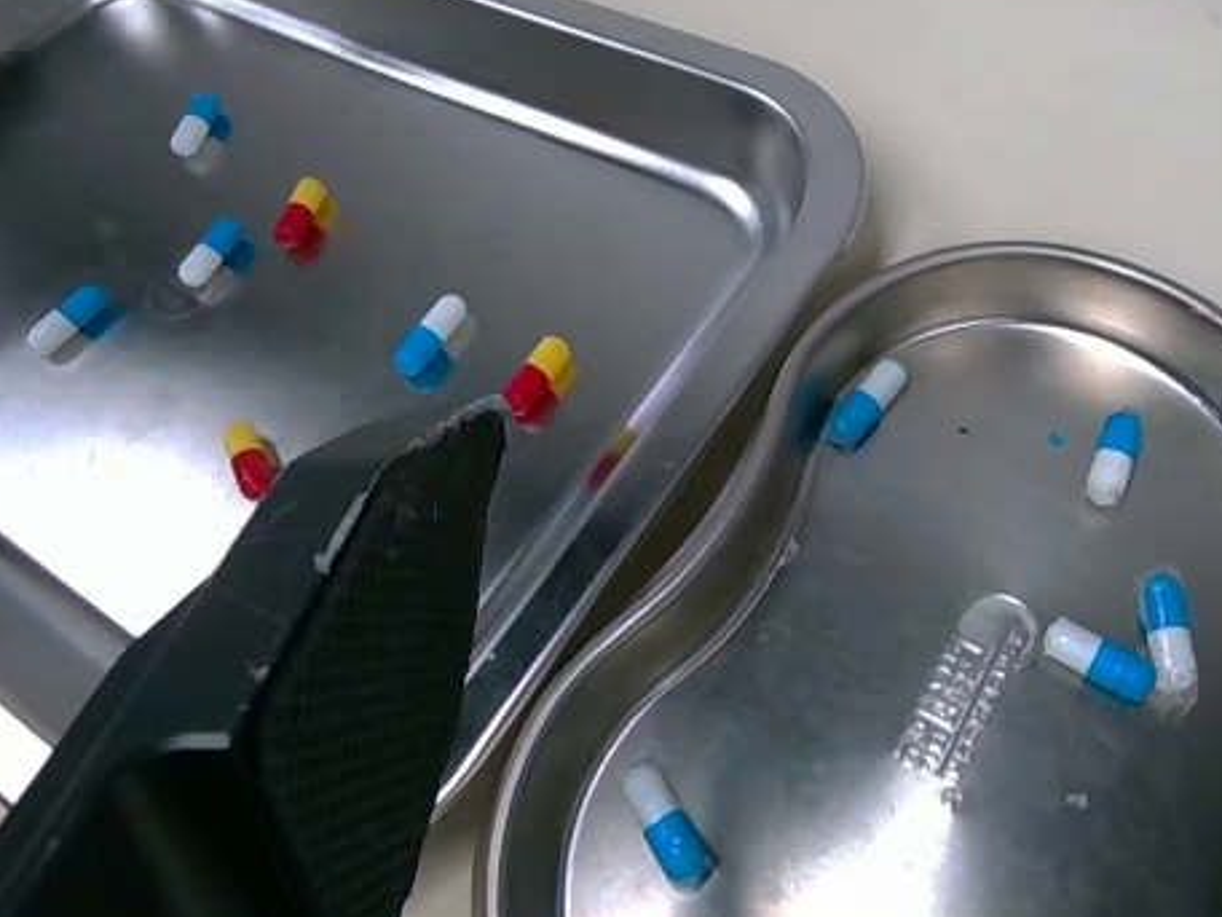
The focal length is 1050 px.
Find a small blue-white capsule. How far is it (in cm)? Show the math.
Location: (880, 390)
Endpoints: (832, 444), (902, 366)
Size in pixels = sqrt((902 - 832)^2 + (444 - 366)^2) = 105 px
Actual size: about 2.1 cm
Depth = focal length * actual size / size in pixels = 1050 * 2.1 / 105 = 21.0 cm
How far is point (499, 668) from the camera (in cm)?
17.1
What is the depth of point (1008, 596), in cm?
19.2
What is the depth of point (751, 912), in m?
0.165
